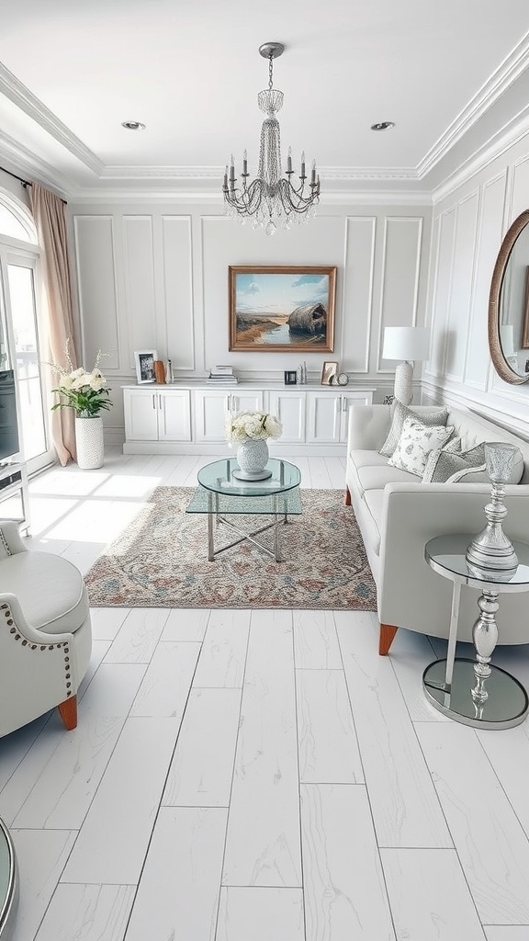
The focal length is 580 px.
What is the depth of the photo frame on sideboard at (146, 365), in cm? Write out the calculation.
Edge pixels: (145, 350), (147, 384)
Physical size ≈ 35.4 cm
Size in pixels = √((147 - 145)² + (384 - 350)²) = 34 px
Distance = focal length × physical size / size in pixels = 580 × 35.4 / 34 = 603.9 cm
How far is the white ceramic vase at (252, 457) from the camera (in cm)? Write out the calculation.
Edge pixels: (252, 439), (252, 481)
Physical size ≈ 26.0 cm
Size in pixels = 481 - 439 = 42 px
Distance = focal length × physical size / size in pixels = 580 × 26.0 / 42 = 359.0 cm
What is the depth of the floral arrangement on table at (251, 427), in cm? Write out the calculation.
Edge pixels: (226, 430), (282, 424)
Physical size ≈ 33.7 cm
Size in pixels = √((282 - 226)² + (430 - 424)²) = 56 px
Distance = focal length × physical size / size in pixels = 580 × 33.7 / 56 = 349.0 cm
